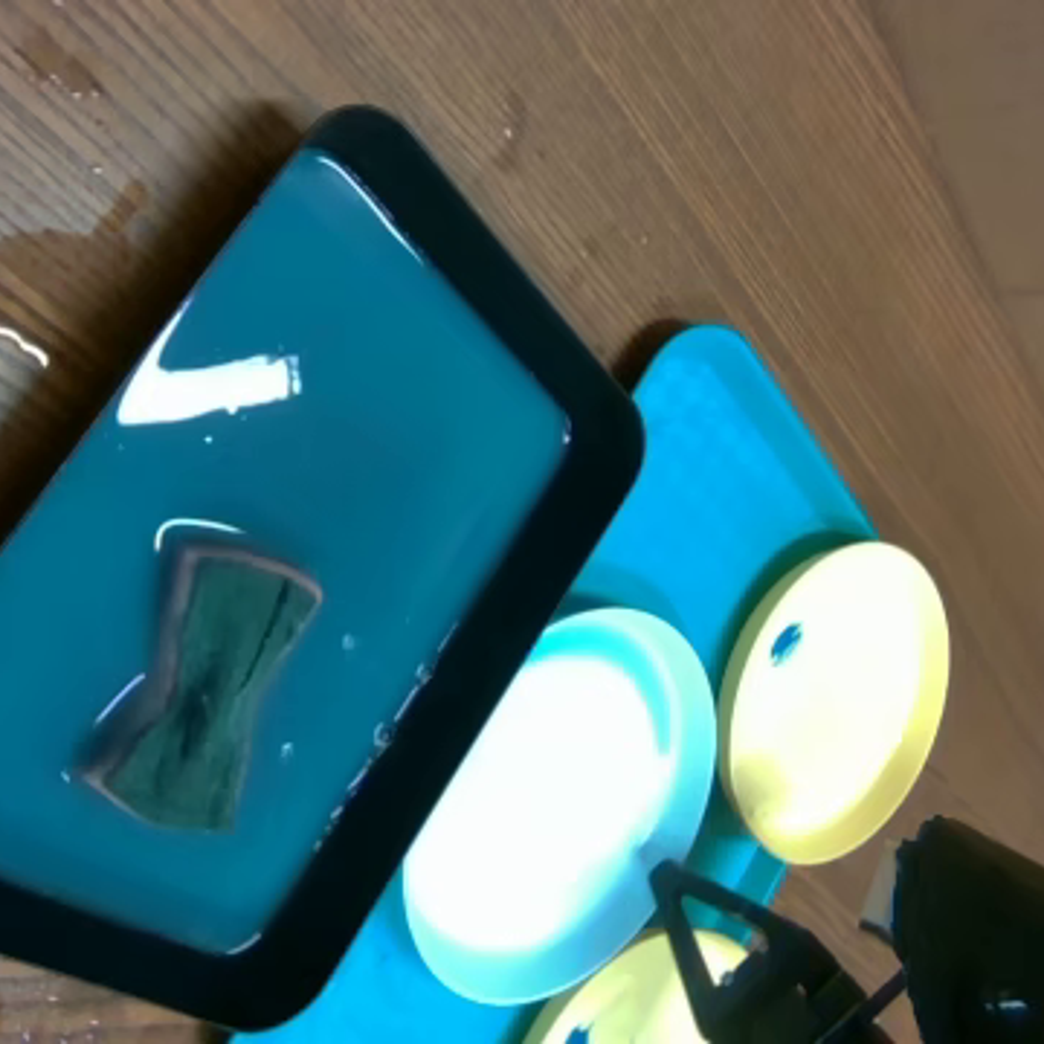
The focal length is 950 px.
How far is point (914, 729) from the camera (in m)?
0.569
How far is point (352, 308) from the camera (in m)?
0.335
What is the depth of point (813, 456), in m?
0.497
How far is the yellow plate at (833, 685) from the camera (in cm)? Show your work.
Actual size ≈ 18.5 cm
Edge pixels: (780, 855), (883, 544)
Apparent size = √((883 - 780)² + (855 - 544)²) = 328 px
Distance from the camera = focal length × actual size / apparent size = 950 × 18.5 / 328 = 53.6 cm
